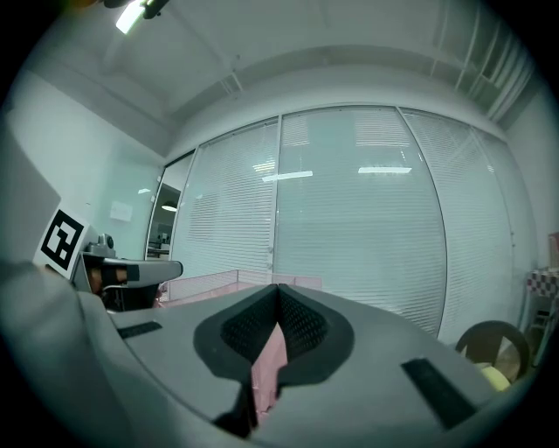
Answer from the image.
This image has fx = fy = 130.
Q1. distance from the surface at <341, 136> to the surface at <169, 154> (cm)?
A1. 242.9cm.

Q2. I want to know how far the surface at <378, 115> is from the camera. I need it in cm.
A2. 72.8cm.

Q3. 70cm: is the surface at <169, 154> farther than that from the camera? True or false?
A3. True.

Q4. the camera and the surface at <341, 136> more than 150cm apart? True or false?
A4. False.

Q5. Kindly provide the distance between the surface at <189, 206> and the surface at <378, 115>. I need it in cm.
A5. 186.1cm.

